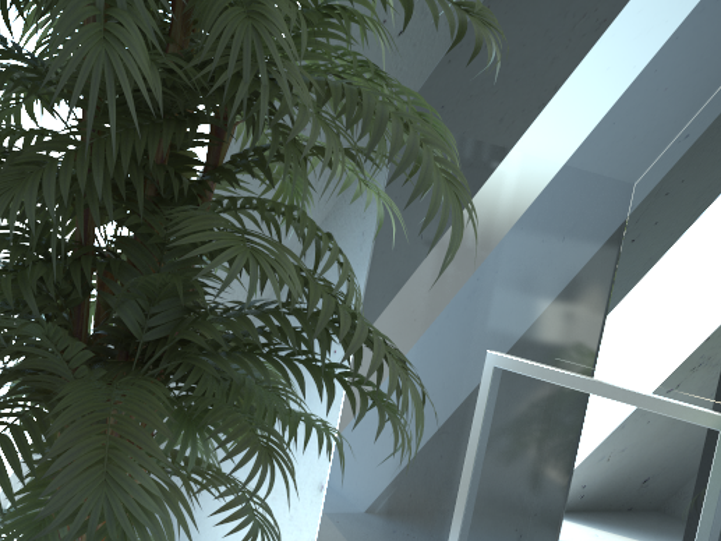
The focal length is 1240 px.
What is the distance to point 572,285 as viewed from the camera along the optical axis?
2.69 m

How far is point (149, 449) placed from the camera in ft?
4.60

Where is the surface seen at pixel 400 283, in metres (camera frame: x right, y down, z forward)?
(0.10, 0.03, 3.11)

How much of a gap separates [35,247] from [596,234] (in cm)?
135

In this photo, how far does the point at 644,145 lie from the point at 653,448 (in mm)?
629

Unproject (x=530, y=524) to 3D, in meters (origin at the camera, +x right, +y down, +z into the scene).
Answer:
(0.37, 0.56, 2.69)

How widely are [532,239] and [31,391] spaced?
4.54 ft

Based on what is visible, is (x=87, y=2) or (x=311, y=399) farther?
(x=311, y=399)

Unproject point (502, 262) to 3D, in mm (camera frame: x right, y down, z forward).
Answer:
(328, -16, 2856)

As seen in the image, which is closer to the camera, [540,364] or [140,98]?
[140,98]

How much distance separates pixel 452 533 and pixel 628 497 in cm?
41

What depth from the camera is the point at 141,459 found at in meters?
1.38

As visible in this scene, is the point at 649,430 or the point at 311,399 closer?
the point at 649,430

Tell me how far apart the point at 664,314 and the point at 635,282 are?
4.1 inches

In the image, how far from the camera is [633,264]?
258 cm

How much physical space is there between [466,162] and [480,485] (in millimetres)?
772

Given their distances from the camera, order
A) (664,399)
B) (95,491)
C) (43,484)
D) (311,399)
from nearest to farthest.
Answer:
(95,491) < (43,484) < (664,399) < (311,399)

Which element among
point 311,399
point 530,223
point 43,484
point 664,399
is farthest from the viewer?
point 311,399

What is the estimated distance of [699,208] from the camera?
2.48 metres

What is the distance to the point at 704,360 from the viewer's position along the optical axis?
2.42 m

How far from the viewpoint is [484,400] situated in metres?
2.67

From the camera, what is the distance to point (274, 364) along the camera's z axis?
1.63m

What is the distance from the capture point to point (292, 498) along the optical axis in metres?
3.32
